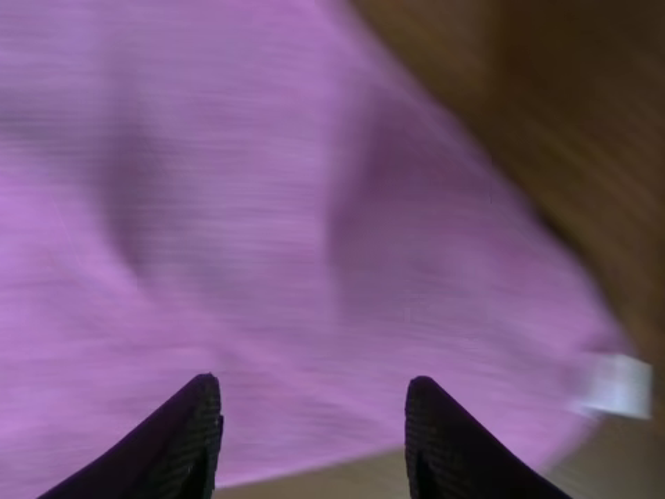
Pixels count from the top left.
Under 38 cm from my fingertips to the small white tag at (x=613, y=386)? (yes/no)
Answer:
Yes.
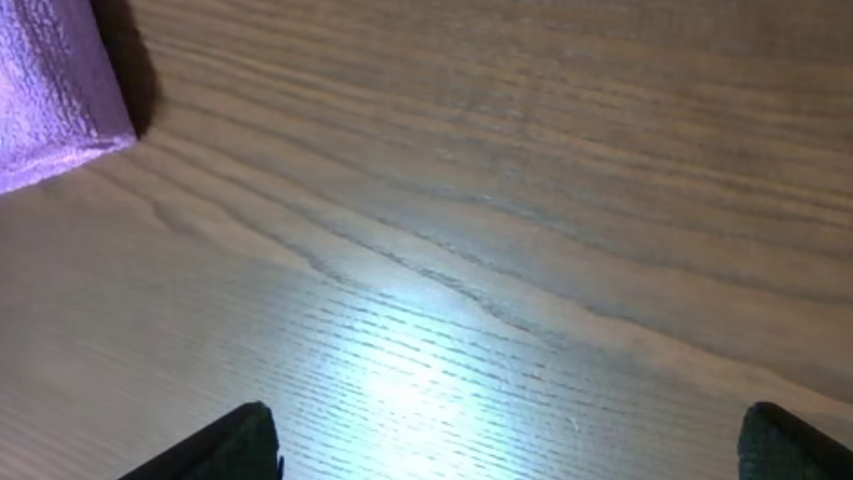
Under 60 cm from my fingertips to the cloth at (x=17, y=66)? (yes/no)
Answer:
Yes.
